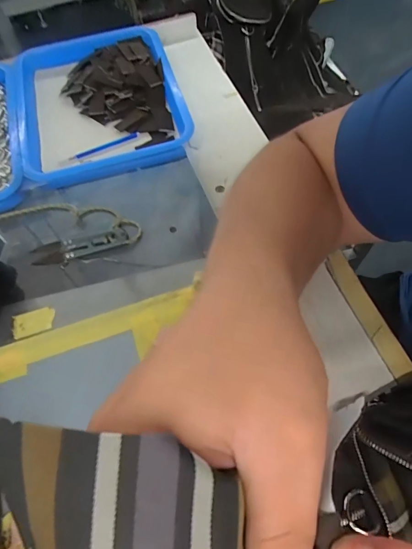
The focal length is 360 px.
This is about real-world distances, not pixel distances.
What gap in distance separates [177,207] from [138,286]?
0.349ft

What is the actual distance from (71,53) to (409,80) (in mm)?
526

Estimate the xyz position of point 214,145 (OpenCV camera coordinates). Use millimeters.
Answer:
(11, -174, 489)

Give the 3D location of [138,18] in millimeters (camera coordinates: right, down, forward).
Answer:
(-328, -1250, 1779)

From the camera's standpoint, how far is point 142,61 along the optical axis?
541mm

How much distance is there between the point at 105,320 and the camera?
35.2cm

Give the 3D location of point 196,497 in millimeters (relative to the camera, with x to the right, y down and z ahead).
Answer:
(-3, 64, 104)

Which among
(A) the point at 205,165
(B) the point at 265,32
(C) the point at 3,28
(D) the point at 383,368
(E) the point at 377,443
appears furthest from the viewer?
(C) the point at 3,28

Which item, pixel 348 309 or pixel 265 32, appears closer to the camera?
pixel 348 309

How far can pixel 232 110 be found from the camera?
514mm

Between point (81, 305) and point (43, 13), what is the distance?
229.8 centimetres

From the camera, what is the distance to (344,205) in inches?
11.80

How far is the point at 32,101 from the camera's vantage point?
1.726ft

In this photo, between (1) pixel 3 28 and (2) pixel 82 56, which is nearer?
(2) pixel 82 56

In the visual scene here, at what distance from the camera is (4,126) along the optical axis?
0.499 metres

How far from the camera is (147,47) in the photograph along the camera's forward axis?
1.809 ft

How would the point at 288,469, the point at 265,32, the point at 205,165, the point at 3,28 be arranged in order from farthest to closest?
the point at 3,28 → the point at 265,32 → the point at 205,165 → the point at 288,469

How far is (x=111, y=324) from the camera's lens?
0.350 meters

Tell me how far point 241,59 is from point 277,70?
84 mm

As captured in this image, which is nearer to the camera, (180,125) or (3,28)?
(180,125)

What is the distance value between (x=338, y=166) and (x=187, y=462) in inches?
10.61

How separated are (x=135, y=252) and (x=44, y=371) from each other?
0.145 metres

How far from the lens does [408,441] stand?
0.920 ft
